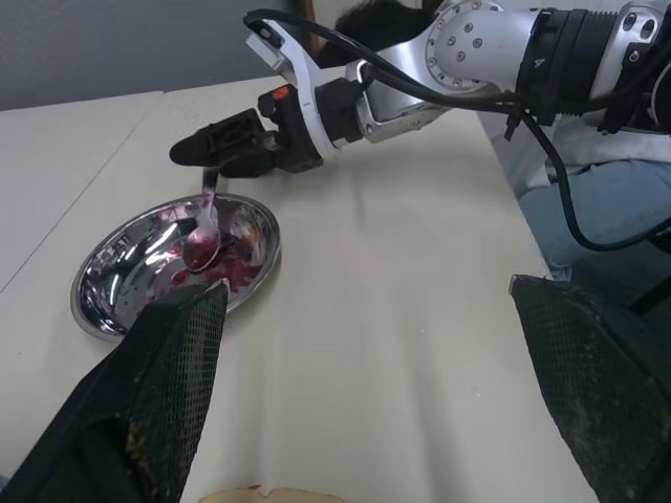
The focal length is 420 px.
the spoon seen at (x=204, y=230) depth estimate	306 mm.
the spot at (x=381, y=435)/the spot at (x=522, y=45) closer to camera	The spot at (x=381, y=435).
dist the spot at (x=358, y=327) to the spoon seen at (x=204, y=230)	142 mm.
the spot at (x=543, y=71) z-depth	237 mm.
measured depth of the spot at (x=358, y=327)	239 mm.
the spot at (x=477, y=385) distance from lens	203 mm.
